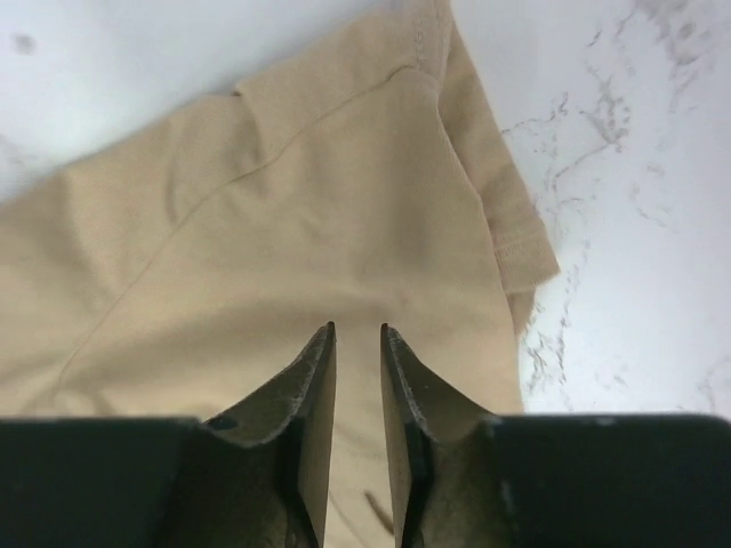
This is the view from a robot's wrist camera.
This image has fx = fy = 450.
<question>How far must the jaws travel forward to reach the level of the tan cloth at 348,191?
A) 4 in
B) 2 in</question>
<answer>B) 2 in</answer>
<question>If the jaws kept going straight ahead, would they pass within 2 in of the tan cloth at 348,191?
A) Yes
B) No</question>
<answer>A) Yes</answer>
